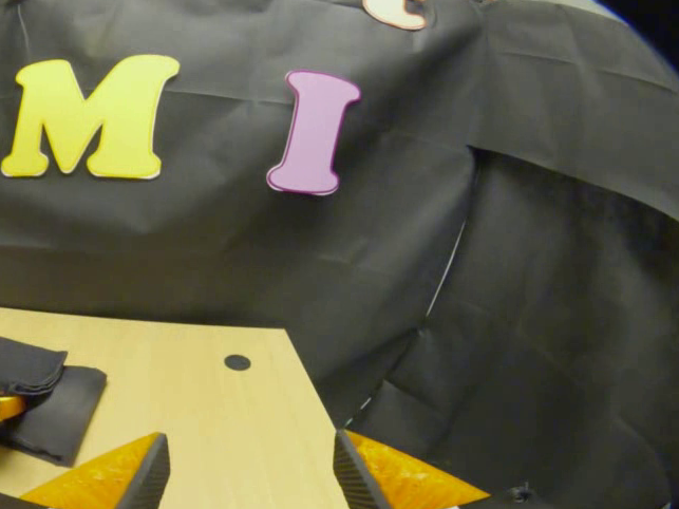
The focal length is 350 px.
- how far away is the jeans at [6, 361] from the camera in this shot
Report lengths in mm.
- about 334 millimeters
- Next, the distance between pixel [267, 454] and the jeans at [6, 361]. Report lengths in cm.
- about 49.7 centimeters
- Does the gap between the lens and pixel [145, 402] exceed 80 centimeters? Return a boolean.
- false
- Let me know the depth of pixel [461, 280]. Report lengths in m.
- about 0.893 meters
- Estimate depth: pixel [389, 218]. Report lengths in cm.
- about 84.3 centimeters
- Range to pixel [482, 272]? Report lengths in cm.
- about 85.4 centimeters
